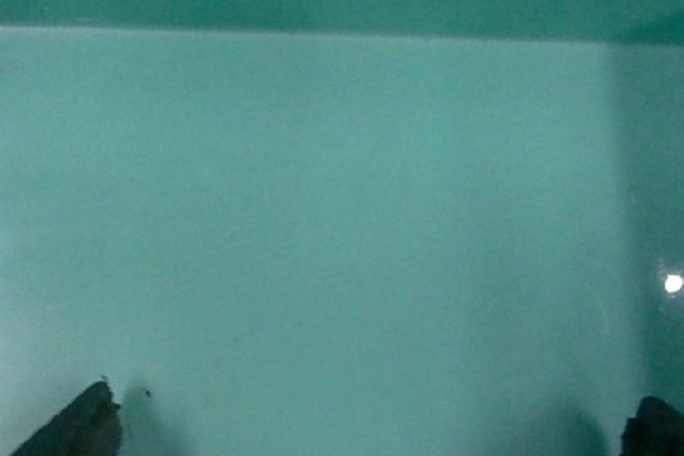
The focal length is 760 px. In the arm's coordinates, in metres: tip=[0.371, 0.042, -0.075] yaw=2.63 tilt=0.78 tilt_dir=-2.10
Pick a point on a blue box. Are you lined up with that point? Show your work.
Blue box: pixel (291, 204)
Going straight down, the gripper lands at: (362, 412)
Error right in the image ≈ -0.011 m
Error up in the image ≈ 0.030 m
Image right, in the arm's axes = (cos(yaw), sin(yaw)) = (cos(2.63), sin(2.63)) = (-0.872, 0.490)
Image up, in the arm's axes = (-sin(yaw), cos(yaw)) = (-0.490, -0.872)
Move = error right · image right + error up · image up = -0.011 · (-0.872, 0.490) + 0.030 · (-0.490, -0.872) = (-0.005, -0.032) m
Goal = tip + move = (0.371, 0.042) + (-0.005, -0.032) = (0.366, 0.010) m
Distance to move = √((-0.005)² + (-0.032)²) = 0.032 m
Lined up (within 0.02 m)? 0.032 ≥ 0.02, so no
